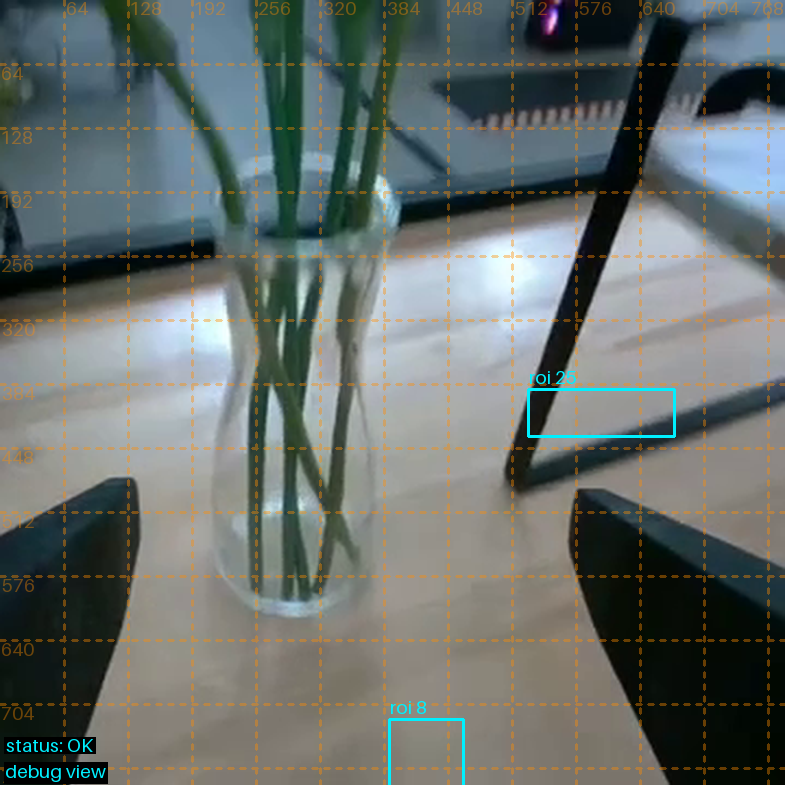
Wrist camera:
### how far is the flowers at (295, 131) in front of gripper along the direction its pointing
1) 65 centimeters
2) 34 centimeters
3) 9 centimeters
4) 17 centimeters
3) 9 centimeters

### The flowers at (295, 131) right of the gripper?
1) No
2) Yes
1) No

